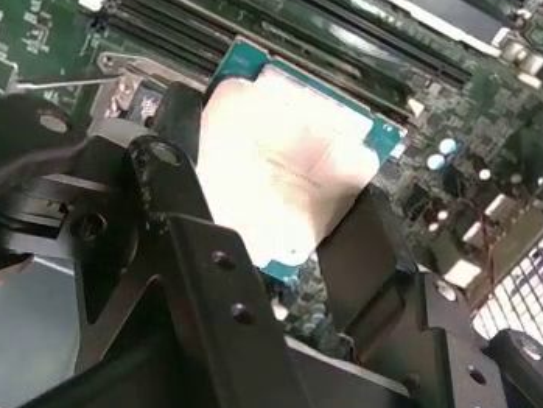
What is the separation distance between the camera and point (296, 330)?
37.3 cm

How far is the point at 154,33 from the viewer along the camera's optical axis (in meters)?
0.271

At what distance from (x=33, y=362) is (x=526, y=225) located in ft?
0.798

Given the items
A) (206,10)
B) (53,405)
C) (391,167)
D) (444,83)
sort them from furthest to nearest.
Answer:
(391,167) → (444,83) → (206,10) → (53,405)

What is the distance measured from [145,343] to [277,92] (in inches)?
2.89

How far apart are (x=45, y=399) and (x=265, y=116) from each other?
8.6 cm

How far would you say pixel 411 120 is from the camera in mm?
292

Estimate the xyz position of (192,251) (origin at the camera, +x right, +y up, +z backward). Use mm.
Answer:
(-11, -6, -84)

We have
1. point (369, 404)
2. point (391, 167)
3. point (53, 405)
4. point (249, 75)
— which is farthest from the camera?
point (391, 167)

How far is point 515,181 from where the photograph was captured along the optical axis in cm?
30.5

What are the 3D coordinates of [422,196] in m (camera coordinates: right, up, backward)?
(0.077, 0.004, -0.321)

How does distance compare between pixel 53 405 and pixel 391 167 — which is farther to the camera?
pixel 391 167

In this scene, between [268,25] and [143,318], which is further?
[268,25]

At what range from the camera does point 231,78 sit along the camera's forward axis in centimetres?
13.2

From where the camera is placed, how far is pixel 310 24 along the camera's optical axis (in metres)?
0.272

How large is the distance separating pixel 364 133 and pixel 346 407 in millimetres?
73

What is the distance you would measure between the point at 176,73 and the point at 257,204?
15.2cm

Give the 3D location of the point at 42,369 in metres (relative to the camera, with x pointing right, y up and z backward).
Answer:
(-0.107, -0.078, -0.282)

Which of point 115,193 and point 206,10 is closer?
point 115,193

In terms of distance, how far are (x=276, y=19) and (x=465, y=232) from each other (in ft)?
0.470

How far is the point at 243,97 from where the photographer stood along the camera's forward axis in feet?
0.441

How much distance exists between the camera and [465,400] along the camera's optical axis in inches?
3.49

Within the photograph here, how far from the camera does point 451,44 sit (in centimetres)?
28.0
